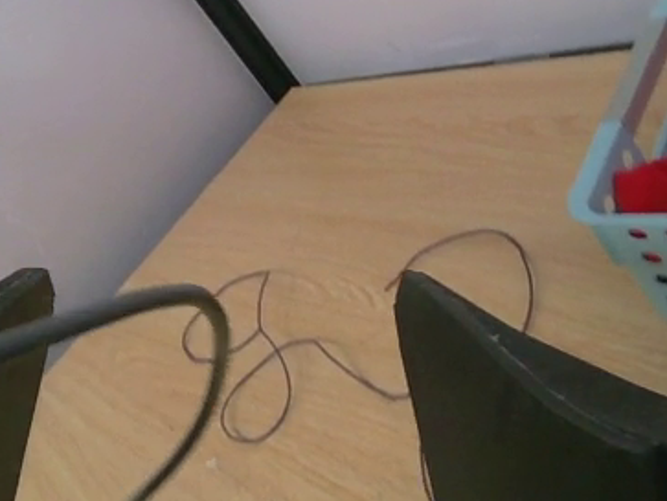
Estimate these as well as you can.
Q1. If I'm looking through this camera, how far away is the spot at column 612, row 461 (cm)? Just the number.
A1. 6.7

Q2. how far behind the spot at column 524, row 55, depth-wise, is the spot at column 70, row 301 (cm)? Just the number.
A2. 11.7

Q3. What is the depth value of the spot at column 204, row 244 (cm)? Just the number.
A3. 68.1

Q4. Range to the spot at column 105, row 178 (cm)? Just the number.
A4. 76.0

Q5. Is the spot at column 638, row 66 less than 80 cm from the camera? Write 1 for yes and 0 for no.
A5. 1

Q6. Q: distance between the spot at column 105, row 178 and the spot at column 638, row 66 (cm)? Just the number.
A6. 55.8

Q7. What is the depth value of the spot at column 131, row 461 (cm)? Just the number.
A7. 51.4

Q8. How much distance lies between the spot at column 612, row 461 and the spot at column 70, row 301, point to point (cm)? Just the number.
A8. 74.8

